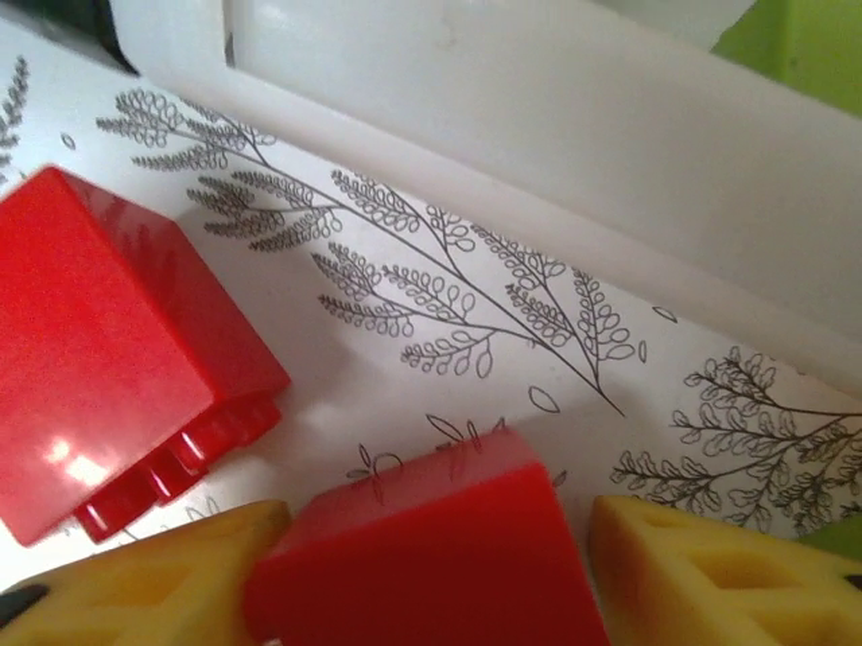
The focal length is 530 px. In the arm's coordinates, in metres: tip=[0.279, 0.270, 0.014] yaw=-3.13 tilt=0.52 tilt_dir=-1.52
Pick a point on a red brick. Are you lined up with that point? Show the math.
Red brick: pixel (404, 572)
Going straight down, the gripper lands at: (441, 522)
Error right in the image ≈ -0.004 m
Error up in the image ≈ 0.003 m
Image right, in the arm's axes = (cos(yaw), sin(yaw)) = (cos(-3.13), sin(-3.13)) = (-1.000, -0.012)
Image up, in the arm's axes = (-sin(yaw), cos(yaw)) = (0.012, -1.000)
Move = error right * image right + error up * image up = -0.004 * (-1.000, -0.012) + 0.003 * (0.012, -1.000) = (0.004, -0.003) m
Target = tip + move = (0.279, 0.270) + (0.004, -0.003) = (0.283, 0.267) m
Distance to move = sqrt(0.004^2 + (-0.003)^2) = 0.005 m
Lined up (within 0.02 m)? 0.005 < 0.02, so yes
